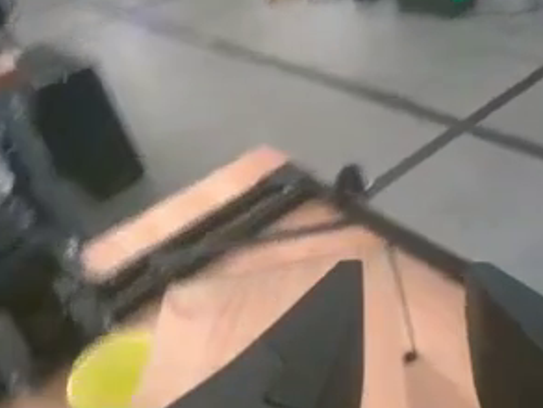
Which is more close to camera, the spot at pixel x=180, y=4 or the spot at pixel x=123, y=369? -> The spot at pixel x=123, y=369
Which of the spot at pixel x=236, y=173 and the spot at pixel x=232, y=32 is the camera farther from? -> The spot at pixel x=232, y=32
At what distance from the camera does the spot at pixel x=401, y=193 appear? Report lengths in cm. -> 219 centimeters
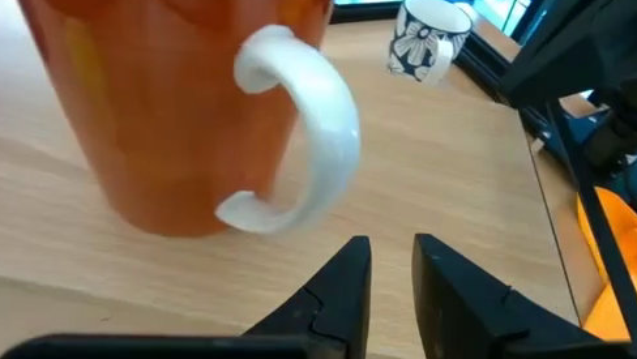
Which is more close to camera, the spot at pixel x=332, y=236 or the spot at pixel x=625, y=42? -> The spot at pixel x=625, y=42
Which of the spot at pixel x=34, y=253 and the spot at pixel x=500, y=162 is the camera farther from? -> The spot at pixel x=500, y=162
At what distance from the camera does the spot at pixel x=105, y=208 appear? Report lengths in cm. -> 18 centimeters
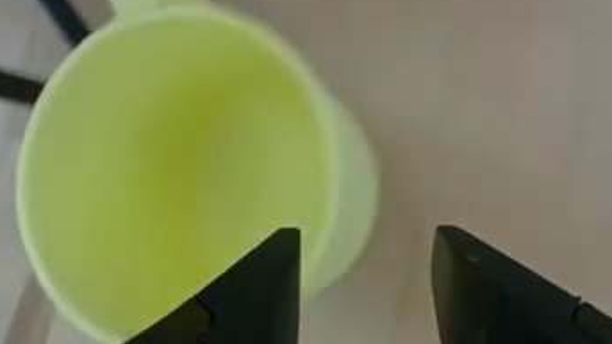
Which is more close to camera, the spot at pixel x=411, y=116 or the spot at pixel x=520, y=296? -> The spot at pixel x=520, y=296
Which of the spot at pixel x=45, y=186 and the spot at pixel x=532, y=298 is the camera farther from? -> The spot at pixel x=45, y=186
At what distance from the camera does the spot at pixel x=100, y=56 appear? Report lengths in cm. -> 15 centimeters
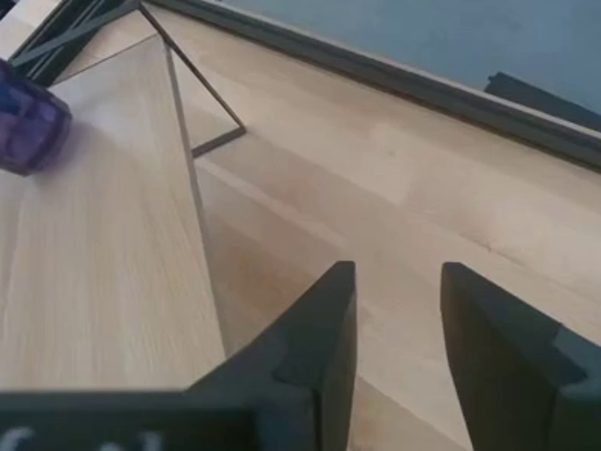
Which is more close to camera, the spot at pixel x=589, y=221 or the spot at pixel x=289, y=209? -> The spot at pixel x=589, y=221
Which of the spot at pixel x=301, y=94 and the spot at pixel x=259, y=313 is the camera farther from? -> The spot at pixel x=301, y=94
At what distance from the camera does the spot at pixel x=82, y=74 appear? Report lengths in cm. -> 42 centimeters
